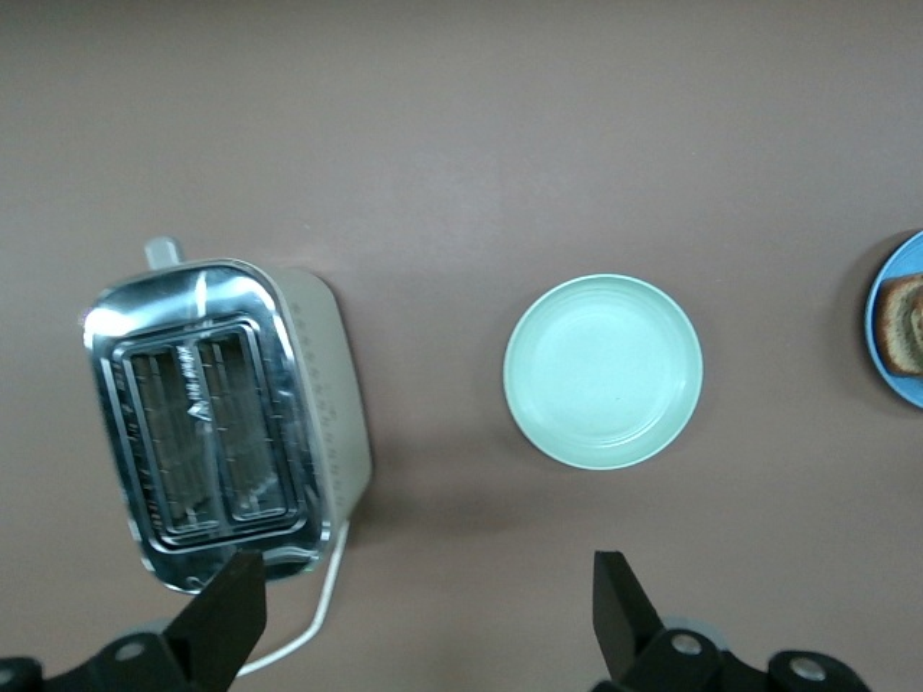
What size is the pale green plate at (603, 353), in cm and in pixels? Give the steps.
Actual size ≈ 20.0 cm
Edges: (504, 371), (701, 371)
Apparent size = 701 − 504 = 197 px
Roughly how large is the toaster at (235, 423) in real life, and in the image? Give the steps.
Actual size ≈ 24.2 cm
Edges: (196, 262), (274, 579)
Apparent size = √((274 − 196)² + (579 − 262)²) = 326 px
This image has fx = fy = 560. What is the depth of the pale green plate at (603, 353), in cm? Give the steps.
Depth = focal length × actual size ÷ apparent size = 560 × 20.0 ÷ 197 = 56.9 cm
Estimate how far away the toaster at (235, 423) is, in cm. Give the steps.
Depth = focal length × actual size ÷ apparent size = 560 × 24.2 ÷ 326 = 41.6 cm
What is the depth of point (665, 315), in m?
0.563
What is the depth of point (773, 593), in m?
0.604
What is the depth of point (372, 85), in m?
0.558
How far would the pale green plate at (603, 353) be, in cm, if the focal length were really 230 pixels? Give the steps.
Depth = focal length × actual size ÷ apparent size = 230 × 20.0 ÷ 197 = 23.4 cm
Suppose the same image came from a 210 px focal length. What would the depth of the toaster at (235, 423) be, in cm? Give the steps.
Depth = focal length × actual size ÷ apparent size = 210 × 24.2 ÷ 326 = 15.6 cm
